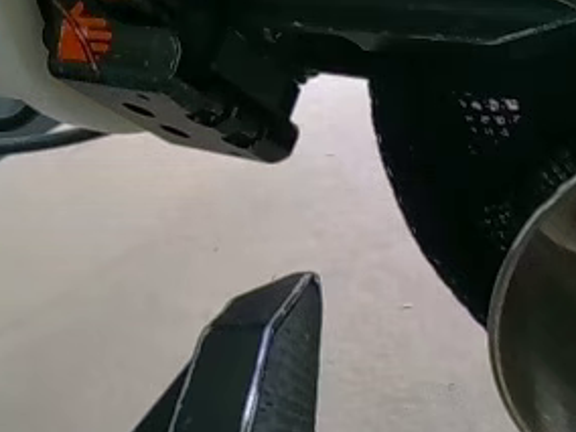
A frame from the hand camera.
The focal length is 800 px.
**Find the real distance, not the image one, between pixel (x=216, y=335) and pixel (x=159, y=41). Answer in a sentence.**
The Euclidean distance from pixel (x=216, y=335) to pixel (x=159, y=41) measures 1.9 in.

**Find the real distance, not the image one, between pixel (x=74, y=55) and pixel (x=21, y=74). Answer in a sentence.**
The Euclidean distance from pixel (x=74, y=55) to pixel (x=21, y=74) measures 0.8 in.

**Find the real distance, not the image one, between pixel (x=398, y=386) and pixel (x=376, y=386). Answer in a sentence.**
The Euclidean distance from pixel (x=398, y=386) to pixel (x=376, y=386) measures 0.3 in.

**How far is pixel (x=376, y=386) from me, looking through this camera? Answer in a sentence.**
Looking through the camera, pixel (x=376, y=386) is about 9.2 in away.

